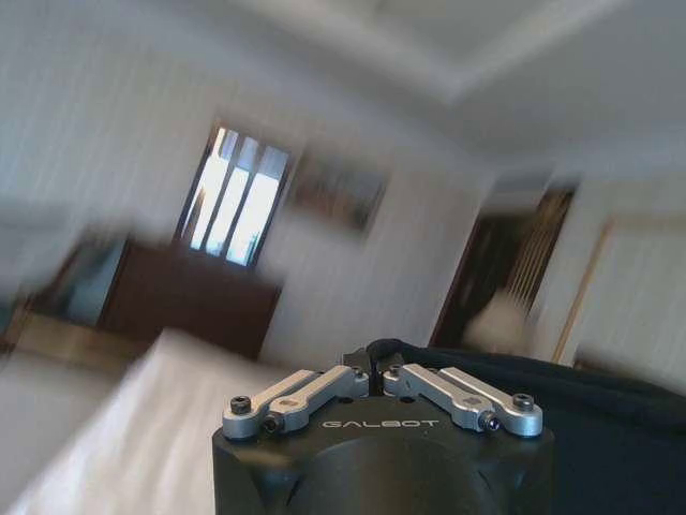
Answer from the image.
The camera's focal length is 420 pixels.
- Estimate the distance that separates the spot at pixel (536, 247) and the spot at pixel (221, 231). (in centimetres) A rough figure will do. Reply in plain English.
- My estimate is 235 cm.
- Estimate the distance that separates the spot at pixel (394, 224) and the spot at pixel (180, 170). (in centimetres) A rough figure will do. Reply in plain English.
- My estimate is 181 cm.
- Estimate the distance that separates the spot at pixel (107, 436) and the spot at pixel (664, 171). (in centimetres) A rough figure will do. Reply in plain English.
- My estimate is 272 cm.
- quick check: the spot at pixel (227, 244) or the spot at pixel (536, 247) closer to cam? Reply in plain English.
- The spot at pixel (536, 247), I think.
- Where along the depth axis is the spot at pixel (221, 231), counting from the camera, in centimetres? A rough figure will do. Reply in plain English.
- Depth: 335 cm.
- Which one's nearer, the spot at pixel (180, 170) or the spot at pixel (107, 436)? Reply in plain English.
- The spot at pixel (107, 436), I think.
